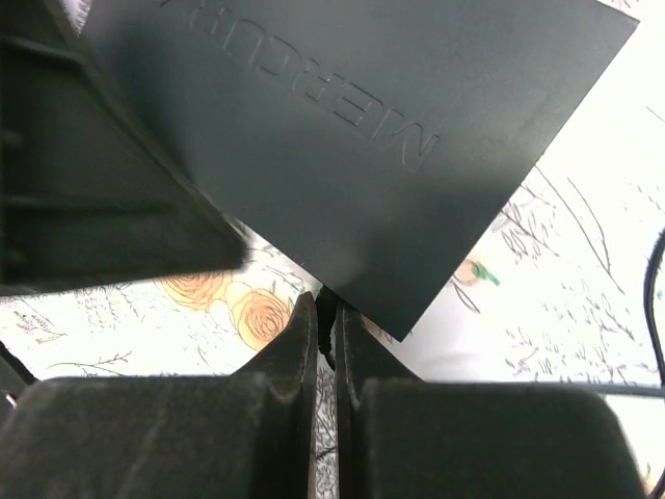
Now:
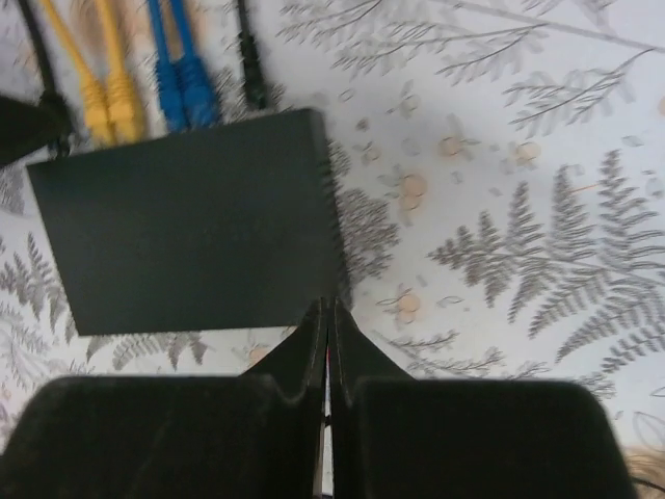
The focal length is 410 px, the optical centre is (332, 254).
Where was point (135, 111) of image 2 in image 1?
out of view
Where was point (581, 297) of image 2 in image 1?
out of view
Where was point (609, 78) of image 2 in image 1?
out of view
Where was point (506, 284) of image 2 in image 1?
out of view
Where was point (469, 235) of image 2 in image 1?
out of view
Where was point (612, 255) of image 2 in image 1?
out of view
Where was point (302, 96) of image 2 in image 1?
out of view
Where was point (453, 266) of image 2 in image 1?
out of view
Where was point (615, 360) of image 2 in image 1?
out of view
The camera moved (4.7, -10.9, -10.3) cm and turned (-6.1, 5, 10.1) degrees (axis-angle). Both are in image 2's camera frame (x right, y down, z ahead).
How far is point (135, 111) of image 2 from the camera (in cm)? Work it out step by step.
Same point in image 1: out of view, so can't triangulate
Depth: about 20.4 cm
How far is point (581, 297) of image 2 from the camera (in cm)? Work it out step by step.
Same point in image 1: out of view, so can't triangulate
Depth: about 19.0 cm
